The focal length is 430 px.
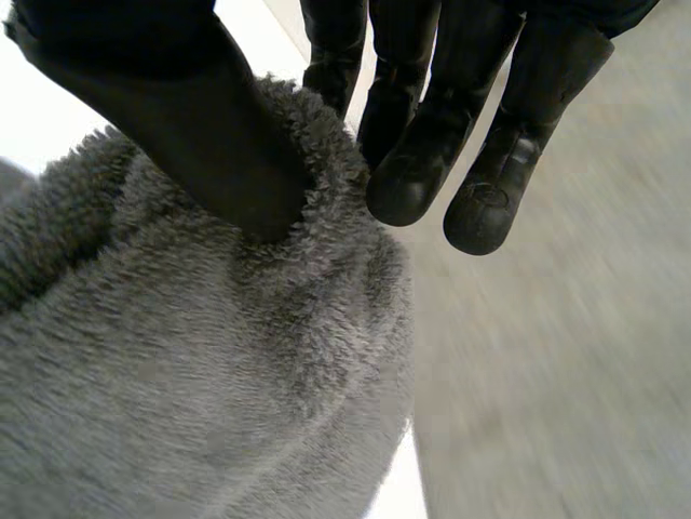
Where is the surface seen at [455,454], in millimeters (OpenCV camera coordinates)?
(151, 265, 564)

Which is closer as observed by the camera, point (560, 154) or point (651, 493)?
point (651, 493)

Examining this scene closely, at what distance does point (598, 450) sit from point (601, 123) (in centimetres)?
47.8

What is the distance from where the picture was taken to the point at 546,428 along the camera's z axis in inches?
20.75

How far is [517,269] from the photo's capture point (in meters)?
0.63

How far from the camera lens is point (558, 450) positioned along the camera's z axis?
0.51 meters

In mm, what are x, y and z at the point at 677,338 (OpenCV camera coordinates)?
(401, 99, 502)

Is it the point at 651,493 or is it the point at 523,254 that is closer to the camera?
the point at 651,493

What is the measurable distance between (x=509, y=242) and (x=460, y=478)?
1.122 feet

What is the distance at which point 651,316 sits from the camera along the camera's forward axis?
1.720ft

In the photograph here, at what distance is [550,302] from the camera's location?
588mm

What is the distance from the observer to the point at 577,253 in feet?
1.96

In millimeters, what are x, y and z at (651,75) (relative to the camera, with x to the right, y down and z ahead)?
(483, -281, 656)

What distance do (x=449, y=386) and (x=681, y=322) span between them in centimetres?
29.3

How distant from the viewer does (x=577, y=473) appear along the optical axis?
0.49 metres

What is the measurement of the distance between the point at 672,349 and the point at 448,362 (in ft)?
0.88

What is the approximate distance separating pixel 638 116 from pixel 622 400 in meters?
0.42

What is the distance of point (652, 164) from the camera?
59.9 centimetres

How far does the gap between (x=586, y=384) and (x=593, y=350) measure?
0.04 metres

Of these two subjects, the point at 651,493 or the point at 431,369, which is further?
the point at 431,369

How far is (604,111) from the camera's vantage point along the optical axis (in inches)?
26.30
